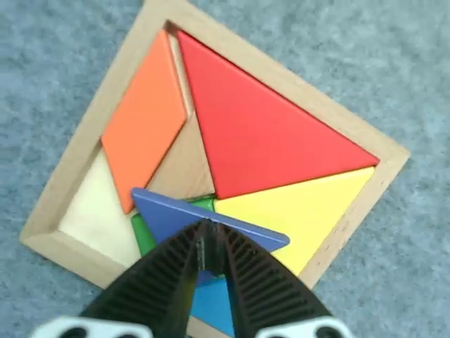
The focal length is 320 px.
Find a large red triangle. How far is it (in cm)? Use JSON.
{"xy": [264, 144], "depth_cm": 12.7}
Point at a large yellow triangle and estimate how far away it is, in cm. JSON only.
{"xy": [304, 210], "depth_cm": 13.3}
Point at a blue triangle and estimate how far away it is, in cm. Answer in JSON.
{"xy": [211, 308], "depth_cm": 14.0}
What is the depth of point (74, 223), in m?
0.140
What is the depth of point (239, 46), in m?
0.121
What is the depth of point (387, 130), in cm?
13.6
